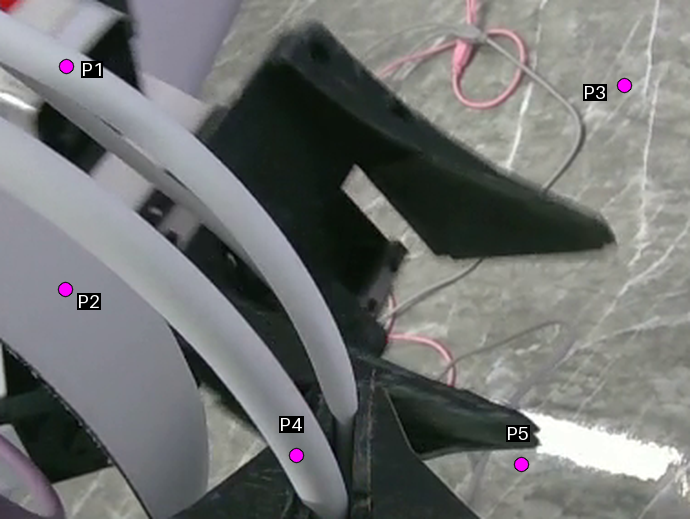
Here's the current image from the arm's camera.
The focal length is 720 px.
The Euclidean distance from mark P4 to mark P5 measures 0.424 m.
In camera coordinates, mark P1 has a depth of 0.098 m.
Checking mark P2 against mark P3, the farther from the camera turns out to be mark P3.
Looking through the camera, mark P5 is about 0.478 m away.
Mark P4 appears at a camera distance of 0.090 m.
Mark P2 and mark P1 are 0.030 m apart.
